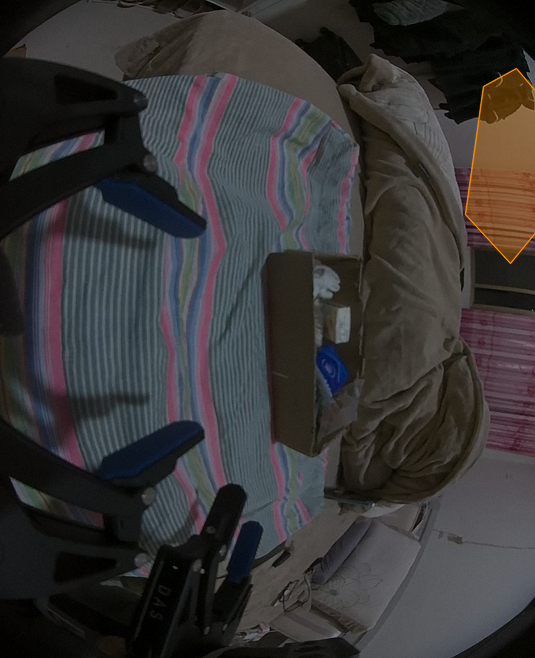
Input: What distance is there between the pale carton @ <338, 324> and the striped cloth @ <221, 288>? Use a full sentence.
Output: The striped cloth @ <221, 288> lies at a distance from the pale carton @ <338, 324> of about 6.0 inches.
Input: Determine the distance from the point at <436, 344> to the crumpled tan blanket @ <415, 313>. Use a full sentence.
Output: The distance of the point at <436, 344> from the crumpled tan blanket @ <415, 313> is about 5.8 inches.
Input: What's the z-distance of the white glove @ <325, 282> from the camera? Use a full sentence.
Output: The range from the camera to the white glove @ <325, 282> is 11.9 inches.
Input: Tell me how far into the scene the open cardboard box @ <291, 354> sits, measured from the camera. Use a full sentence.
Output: The open cardboard box @ <291, 354> lies at roughly 11.1 inches from the camera.
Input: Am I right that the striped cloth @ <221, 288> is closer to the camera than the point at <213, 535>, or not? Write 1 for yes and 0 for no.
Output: 0
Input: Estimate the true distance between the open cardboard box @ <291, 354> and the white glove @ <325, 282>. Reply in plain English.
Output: Straight-line distance, the open cardboard box @ <291, 354> to the white glove @ <325, 282>: 3.9 inches.
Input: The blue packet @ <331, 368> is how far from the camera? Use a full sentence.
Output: The blue packet @ <331, 368> has a depth from the camera of 12.1 inches.
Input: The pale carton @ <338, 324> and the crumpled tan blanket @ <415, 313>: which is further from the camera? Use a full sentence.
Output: Looking at the pale carton @ <338, 324> and the crumpled tan blanket @ <415, 313>, the one further back is the crumpled tan blanket.
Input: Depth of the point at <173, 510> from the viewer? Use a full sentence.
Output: In camera coordinates, the point at <173, 510> has a depth of 6.5 inches.
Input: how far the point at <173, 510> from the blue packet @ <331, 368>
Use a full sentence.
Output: The actual distance between the point at <173, 510> and the blue packet @ <331, 368> is close to 9.4 inches.
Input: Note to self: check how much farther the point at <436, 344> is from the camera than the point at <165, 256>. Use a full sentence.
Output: Along the depth axis, the point at <436, 344> lies beyond the point at <165, 256> by 15.7 inches.
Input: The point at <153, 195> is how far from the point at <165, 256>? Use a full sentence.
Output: The point at <165, 256> and the point at <153, 195> are 3.4 inches apart.
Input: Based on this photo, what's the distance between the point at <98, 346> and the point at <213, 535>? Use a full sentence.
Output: The 3D distance between the point at <98, 346> and the point at <213, 535> comes to 4.8 inches.
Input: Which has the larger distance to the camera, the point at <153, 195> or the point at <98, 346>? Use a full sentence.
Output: Of the pair the point at <153, 195> and the point at <98, 346>, the one farther out is the point at <98, 346>.
